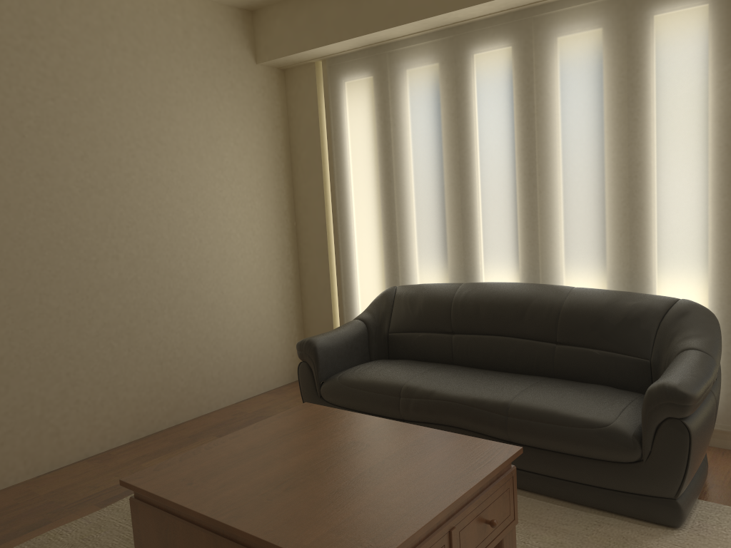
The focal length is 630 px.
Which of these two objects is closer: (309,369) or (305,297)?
(309,369)

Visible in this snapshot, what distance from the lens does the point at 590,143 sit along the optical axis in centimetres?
373

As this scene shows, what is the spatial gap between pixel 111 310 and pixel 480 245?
96.6 inches

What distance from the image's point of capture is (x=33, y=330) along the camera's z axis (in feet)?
12.1

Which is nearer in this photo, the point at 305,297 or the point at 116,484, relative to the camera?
the point at 116,484

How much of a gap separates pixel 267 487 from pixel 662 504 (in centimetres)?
171

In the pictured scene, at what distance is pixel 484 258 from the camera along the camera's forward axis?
14.0ft

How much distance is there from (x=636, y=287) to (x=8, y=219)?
3.61 meters

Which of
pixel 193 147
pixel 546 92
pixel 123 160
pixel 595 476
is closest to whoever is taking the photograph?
pixel 595 476

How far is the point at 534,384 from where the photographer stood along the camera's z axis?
3.34m

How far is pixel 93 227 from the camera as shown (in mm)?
3956

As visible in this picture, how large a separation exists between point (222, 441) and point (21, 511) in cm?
136

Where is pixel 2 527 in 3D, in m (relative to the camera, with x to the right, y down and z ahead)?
(-1.79, 1.25, 3.13)

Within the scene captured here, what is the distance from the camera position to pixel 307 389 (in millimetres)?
4007

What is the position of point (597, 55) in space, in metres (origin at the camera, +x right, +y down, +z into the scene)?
(1.33, -1.26, 3.64)

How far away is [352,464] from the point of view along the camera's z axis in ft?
8.03

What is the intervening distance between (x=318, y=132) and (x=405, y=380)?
7.70 feet

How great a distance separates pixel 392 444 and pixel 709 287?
204 centimetres

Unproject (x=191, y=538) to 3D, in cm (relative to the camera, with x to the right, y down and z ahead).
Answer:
(-61, 93, 222)

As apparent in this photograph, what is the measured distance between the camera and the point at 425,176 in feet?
14.7

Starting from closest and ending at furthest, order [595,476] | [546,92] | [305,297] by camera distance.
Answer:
1. [595,476]
2. [546,92]
3. [305,297]

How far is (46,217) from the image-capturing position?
3.73 m

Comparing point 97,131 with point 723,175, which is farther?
point 97,131
